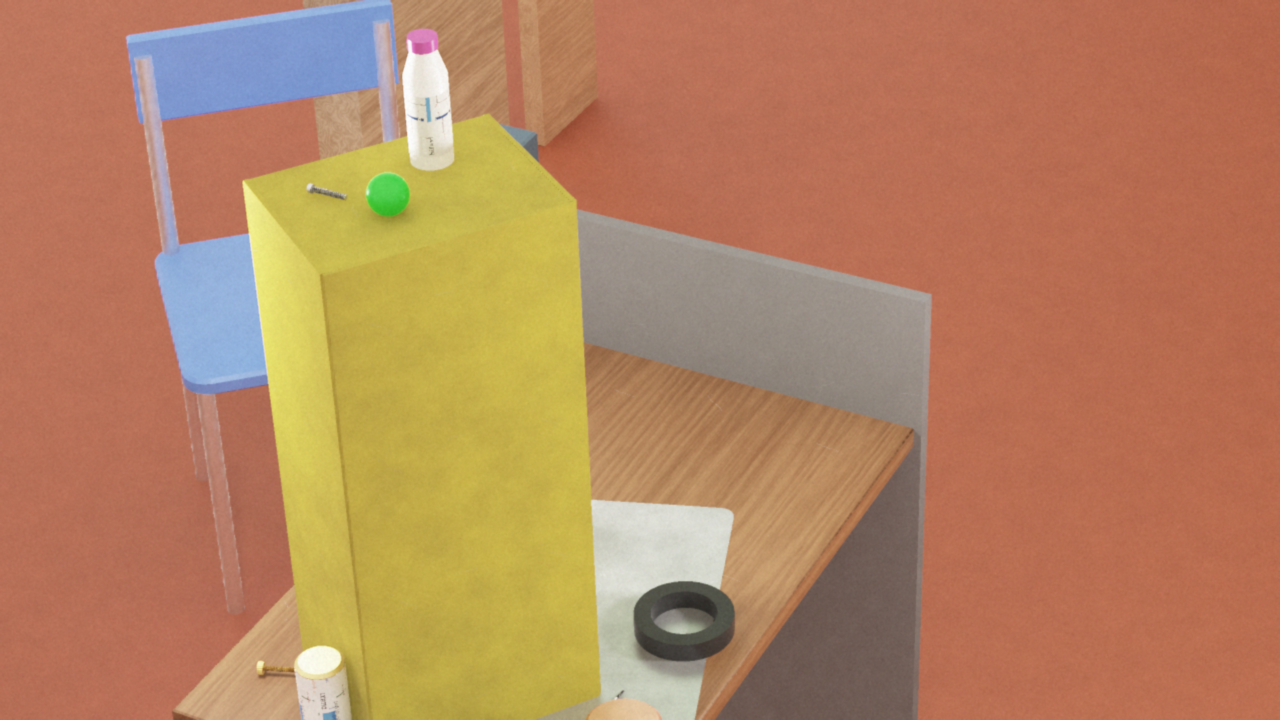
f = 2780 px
Which lies at the greater depth: the ball @ (387, 194) or the spot at (592, 316)? the spot at (592, 316)
What is the true 3D distance from the bottle @ (427, 103) to the bolt @ (325, 192)? 0.13 metres
From where this photo was taken, how far away is the spot at (605, 184)? 5.61 metres
